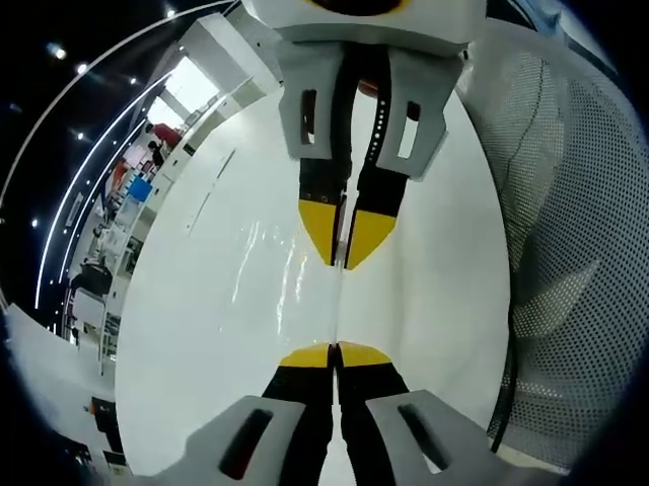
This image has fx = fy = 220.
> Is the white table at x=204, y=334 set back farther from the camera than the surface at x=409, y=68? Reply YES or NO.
YES.
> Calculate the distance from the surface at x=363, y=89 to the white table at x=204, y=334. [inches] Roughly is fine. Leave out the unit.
14
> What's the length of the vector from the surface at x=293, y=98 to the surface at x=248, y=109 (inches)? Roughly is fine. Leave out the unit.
38
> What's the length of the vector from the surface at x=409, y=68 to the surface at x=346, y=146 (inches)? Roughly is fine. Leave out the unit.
2
